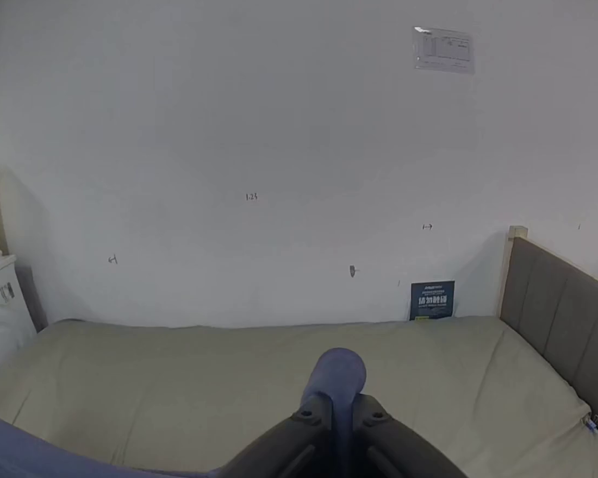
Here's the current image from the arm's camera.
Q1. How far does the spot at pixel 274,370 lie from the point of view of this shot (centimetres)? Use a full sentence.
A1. Measured from the camera, the spot at pixel 274,370 is 83.6 centimetres away.

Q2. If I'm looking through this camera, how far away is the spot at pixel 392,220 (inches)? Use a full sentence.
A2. Looking through the camera, the spot at pixel 392,220 is about 40.4 inches away.

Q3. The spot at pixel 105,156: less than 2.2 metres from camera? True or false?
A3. True

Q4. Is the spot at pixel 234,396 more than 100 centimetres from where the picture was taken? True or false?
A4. False

